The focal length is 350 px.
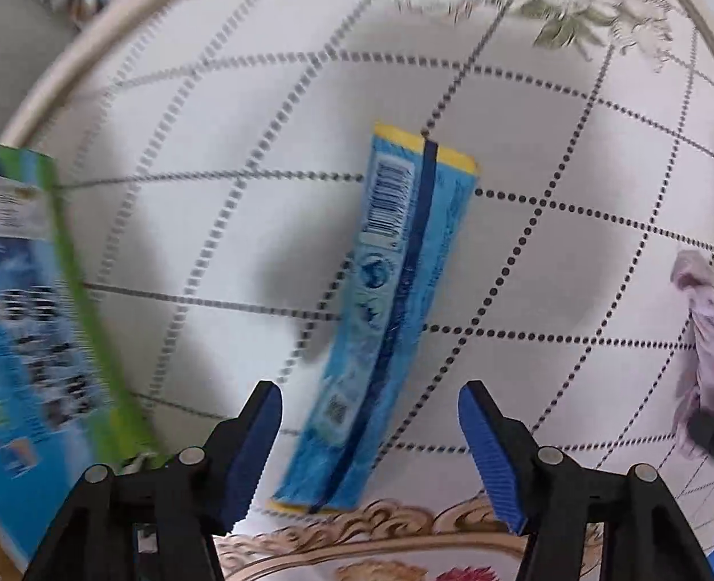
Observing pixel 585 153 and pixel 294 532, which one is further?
pixel 294 532

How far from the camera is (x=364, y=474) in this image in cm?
13.3

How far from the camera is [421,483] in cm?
14.5

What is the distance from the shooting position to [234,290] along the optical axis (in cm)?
14.1

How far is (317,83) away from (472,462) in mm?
180

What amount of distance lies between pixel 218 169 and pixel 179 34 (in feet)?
0.29

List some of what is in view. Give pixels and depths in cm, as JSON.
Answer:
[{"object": "ornate gold medallion", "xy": [366, 580], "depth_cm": 15.7}]

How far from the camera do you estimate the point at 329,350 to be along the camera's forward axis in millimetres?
141

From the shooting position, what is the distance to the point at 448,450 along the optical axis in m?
0.14

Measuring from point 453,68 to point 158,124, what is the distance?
0.451 feet

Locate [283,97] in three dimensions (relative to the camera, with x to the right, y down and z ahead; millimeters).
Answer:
(-32, -81, 130)

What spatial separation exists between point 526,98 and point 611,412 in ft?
0.50

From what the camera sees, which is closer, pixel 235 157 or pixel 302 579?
pixel 235 157

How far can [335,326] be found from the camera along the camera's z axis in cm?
13.9

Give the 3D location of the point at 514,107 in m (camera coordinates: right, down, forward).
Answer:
(0.065, -0.077, 0.121)

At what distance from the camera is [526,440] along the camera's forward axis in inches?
2.88

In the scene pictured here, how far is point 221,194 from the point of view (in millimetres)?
137
